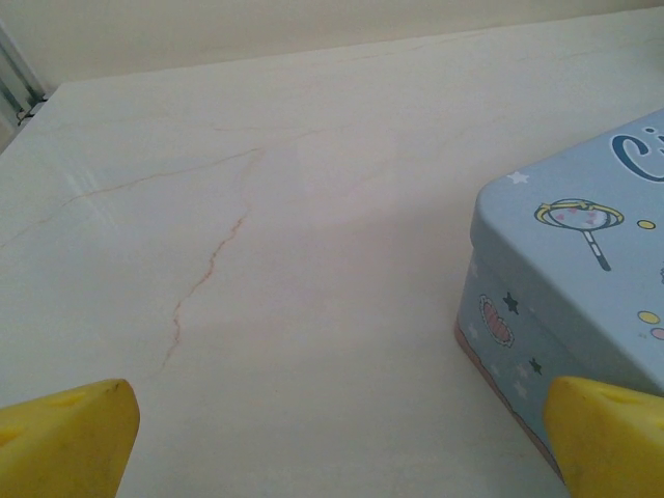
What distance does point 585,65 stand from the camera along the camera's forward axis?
1.056 ft

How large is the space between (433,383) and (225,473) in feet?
0.291

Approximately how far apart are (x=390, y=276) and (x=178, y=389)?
0.367 ft

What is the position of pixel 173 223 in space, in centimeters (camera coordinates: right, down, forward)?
(-9.8, -1.5, 25.2)

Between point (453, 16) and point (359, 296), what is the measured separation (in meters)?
0.331

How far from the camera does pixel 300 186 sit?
261 mm

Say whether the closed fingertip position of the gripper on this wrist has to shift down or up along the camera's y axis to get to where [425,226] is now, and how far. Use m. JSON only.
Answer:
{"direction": "up", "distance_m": 0.047}

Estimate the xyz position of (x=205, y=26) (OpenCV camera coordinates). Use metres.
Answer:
(-0.121, -0.212, 0.386)

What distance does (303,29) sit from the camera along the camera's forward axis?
1.291 ft

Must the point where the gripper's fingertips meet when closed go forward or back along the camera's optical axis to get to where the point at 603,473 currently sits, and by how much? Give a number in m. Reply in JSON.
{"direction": "back", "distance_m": 0.019}

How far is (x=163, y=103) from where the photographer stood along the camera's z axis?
1.175 ft

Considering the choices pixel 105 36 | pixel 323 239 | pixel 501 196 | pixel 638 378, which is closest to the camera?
pixel 638 378

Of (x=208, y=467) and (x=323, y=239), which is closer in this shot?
(x=208, y=467)

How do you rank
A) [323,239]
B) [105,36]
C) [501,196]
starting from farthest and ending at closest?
[105,36] > [323,239] > [501,196]

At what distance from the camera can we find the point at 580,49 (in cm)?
34.1

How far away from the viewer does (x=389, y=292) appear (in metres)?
0.201

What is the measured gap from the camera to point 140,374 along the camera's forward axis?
186 millimetres

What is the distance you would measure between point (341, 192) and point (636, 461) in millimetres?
204

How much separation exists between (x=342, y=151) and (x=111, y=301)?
0.170 metres

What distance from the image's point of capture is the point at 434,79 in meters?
0.333

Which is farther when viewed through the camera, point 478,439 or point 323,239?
point 323,239

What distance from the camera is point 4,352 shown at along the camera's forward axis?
0.203 metres

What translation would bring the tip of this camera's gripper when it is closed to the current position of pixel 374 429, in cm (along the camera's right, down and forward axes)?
(1.5, 3.6, 6.5)

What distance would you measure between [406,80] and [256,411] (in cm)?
28.2

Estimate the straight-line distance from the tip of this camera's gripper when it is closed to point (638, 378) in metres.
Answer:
0.066

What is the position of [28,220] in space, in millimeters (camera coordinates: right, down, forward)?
(-204, -19, 271)

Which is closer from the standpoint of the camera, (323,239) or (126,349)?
(126,349)
